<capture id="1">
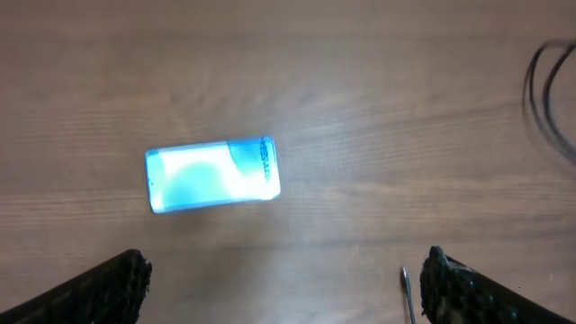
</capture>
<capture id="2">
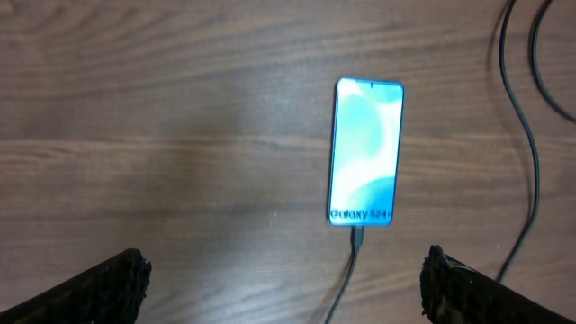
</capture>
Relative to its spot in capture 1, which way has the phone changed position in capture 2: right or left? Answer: Right.
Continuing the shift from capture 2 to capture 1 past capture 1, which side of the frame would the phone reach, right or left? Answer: Left.
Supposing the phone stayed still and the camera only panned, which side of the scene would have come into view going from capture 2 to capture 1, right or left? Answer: Right.
